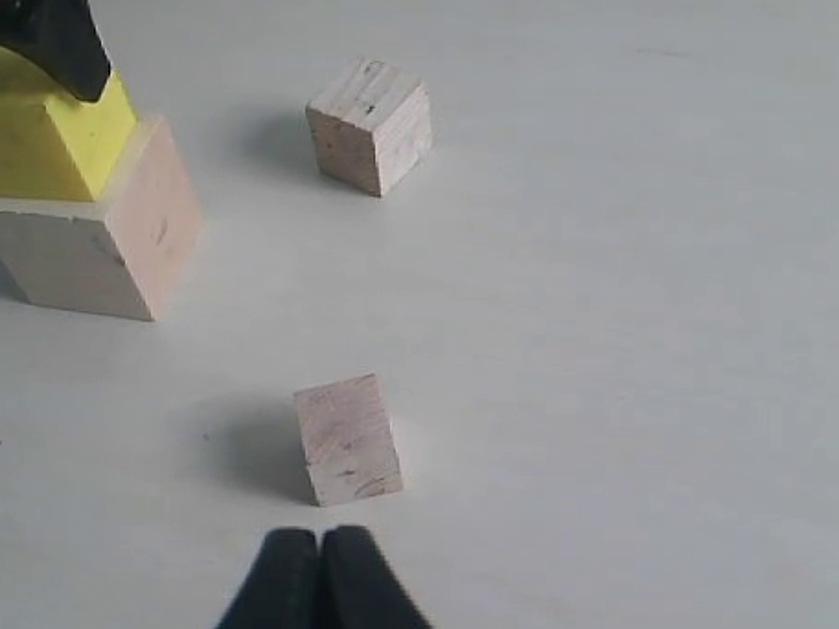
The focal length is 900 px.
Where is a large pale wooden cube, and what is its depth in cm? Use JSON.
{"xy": [109, 254], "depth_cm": 45.8}
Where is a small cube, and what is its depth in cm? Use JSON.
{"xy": [370, 120], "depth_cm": 49.1}
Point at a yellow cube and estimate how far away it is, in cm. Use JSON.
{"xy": [26, 135], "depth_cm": 41.7}
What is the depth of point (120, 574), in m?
0.413
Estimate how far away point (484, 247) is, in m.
0.489
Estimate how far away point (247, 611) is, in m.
0.093
